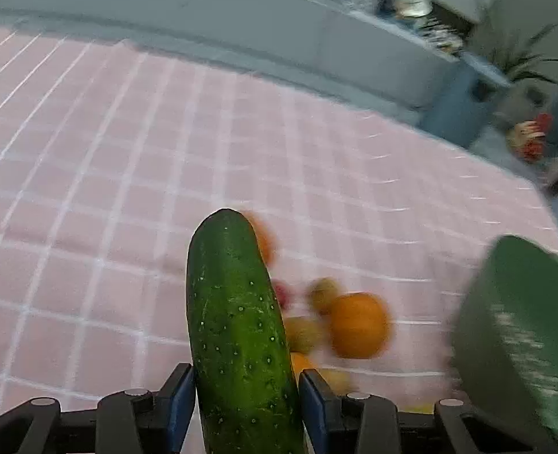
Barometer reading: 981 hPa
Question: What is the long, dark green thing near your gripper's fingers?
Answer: A cucumber

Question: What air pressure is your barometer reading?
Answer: 981 hPa

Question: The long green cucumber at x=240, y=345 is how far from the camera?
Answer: around 5 inches

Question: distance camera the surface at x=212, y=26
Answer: around 60 inches

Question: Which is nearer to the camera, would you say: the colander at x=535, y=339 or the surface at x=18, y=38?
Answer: the colander at x=535, y=339

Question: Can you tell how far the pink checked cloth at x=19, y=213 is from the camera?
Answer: around 11 inches

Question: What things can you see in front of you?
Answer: A cucumber, small round produce, a checked cloth and a green container

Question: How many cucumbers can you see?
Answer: One

